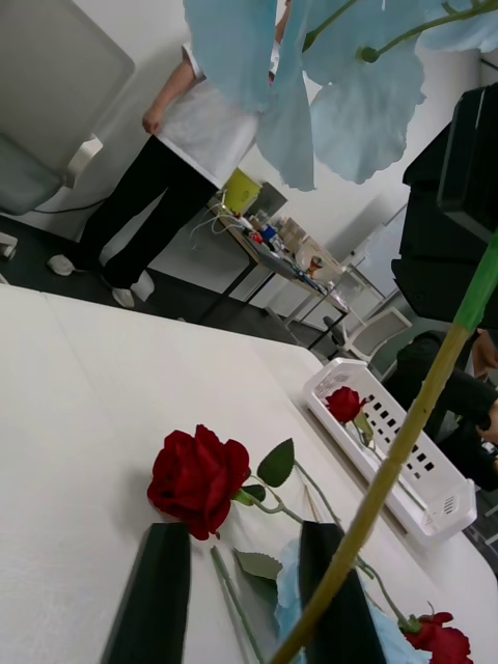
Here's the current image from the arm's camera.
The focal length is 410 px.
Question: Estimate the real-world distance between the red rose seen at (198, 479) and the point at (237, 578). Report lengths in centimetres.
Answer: approximately 11.1 cm

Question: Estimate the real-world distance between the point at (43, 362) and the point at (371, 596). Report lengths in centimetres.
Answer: approximately 48.8 cm

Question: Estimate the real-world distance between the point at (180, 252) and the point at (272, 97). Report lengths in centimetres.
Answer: approximately 272.1 cm

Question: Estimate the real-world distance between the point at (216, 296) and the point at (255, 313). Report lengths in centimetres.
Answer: approximately 62.9 cm

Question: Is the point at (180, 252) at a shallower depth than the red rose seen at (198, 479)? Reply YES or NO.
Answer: NO

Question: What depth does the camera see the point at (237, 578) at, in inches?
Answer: approximately 14.8 in

